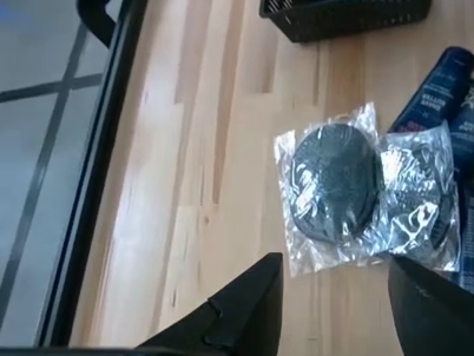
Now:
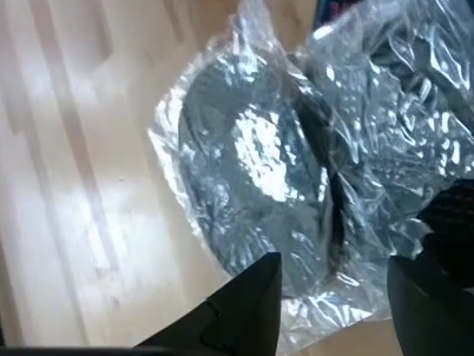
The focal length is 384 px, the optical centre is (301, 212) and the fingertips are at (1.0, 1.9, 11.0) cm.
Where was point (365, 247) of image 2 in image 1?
[378, 225]
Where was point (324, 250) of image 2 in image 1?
[359, 221]
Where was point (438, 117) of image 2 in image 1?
[429, 182]
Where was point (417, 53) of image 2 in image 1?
[429, 157]
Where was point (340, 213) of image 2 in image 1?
[373, 208]
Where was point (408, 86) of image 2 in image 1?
[422, 167]
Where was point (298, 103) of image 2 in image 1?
[373, 156]
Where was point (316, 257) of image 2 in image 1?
[353, 223]
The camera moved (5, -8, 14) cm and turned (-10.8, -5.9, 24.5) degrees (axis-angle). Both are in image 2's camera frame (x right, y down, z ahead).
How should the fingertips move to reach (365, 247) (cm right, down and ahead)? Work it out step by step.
Match in image 1: (378, 225)
Lens distortion: small
Without the rotation = (378, 225) rotated by (10.8, 5.9, -24.5) degrees = (404, 110)
Parallax in y = 110 - 247 = -137 px
Pixels from centre = 110 - 212 = -102 px
Depth = (focal length · move down - pixels from centre · move ahead) / parallax = (384 · (-8) - (-102) · 14) / (-137) = (-3072 - (-1428)) / (-137) = -1644 / (-137) = 12.0 cm
Right of the camera = (x - centre x) · depth / focal length = (365 - 301) · 12.0 / 384 = 2.0 cm
Down from the camera = (y - centre y) · depth / focal length = (247 - 212) · 12.0 / 384 = 1.1 cm
From the fingertips = (right, down, depth) - fingertips = (2.0, 1.1, 12.0) - (1.0, 1.9, 11.0) = (1.0, -0.8, 1.0) cm
Would the fingertips close on that exact spot? maybe
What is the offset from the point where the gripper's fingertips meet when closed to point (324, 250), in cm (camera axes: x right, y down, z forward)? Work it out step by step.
Match in image 1: (359, 221)
Lens distortion: small
Without the rotation = (359, 221) rotated by (10.8, 5.9, -24.5) degrees = (383, 115)
Parallax in y = 115 - 250 = -135 px
Pixels from centre = 115 - 212 = -97 px
Depth = (focal length · move down - pixels from centre · move ahead) / parallax = (384 · (-8) - (-97) · 14) / (-135) = (-3072 - (-1358)) / (-135) = -1714 / (-135) = 12.7 cm
Right of the camera = (x - centre x) · depth / focal length = (324 - 301) · 12.7 / 384 = 0.8 cm
Down from the camera = (y - centre y) · depth / focal length = (250 - 212) · 12.7 / 384 = 1.3 cm
From the fingertips = (right, down, depth) - fingertips = (0.8, 1.3, 12.7) - (1.0, 1.9, 11.0) = (-0.2, -0.6, 1.7) cm
Would the fingertips close on that exact spot? no
